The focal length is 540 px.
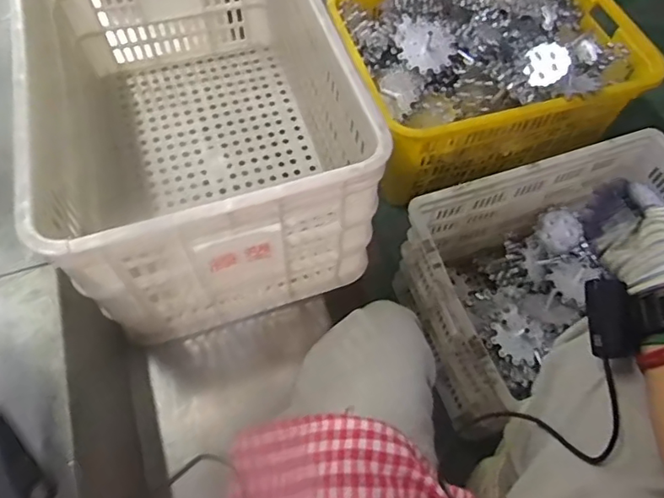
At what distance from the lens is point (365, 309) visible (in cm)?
69.1

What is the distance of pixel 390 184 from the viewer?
57.85 inches

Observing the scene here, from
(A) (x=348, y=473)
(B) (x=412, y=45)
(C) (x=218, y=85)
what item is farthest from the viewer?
(B) (x=412, y=45)

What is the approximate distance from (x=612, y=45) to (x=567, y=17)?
6.65 inches

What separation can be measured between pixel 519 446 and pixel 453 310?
343 mm

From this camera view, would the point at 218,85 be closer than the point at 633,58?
Yes

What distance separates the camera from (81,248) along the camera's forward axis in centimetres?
47.2

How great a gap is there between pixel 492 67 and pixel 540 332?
634 millimetres

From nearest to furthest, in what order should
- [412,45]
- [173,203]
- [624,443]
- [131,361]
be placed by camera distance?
[624,443] → [131,361] → [173,203] → [412,45]

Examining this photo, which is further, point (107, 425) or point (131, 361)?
point (131, 361)

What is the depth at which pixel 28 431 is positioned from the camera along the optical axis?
504mm

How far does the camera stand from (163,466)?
2.148 feet

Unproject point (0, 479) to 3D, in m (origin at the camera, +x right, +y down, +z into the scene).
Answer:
(-0.179, 0.124, 0.309)

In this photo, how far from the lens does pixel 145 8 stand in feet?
2.743

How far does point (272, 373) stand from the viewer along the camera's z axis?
2.298 ft

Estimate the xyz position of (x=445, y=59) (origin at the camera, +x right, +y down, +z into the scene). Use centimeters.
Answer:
(28.0, -46.7, 127.4)

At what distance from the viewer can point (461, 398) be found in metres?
1.169

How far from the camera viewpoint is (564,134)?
1402mm

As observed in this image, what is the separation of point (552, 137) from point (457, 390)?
28.25 inches

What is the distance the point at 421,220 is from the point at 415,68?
0.447 m

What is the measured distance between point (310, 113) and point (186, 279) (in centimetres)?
40.7

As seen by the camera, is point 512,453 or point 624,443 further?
point 512,453

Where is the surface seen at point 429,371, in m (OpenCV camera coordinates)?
(0.124, 0.154, 0.686)
